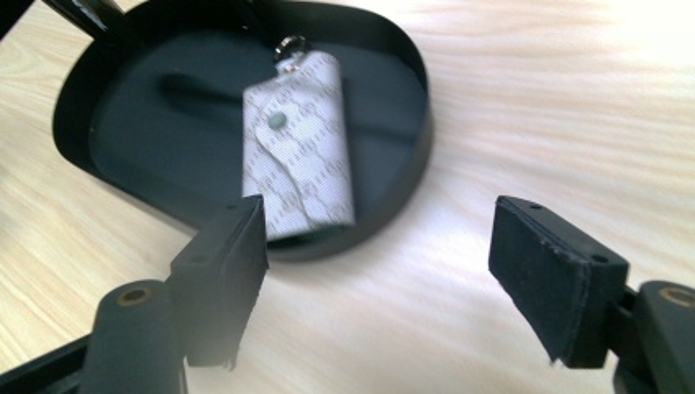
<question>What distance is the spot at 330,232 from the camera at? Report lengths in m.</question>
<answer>About 0.176 m.</answer>
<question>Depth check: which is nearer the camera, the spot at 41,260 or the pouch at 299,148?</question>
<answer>The pouch at 299,148.</answer>
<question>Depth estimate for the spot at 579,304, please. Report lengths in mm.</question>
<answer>About 68 mm.</answer>
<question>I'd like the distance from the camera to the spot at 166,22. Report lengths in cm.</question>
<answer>About 29.9 cm.</answer>
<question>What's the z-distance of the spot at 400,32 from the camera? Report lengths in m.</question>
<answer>About 0.188 m.</answer>
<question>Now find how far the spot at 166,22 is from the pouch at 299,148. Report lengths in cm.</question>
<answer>About 20.9 cm.</answer>
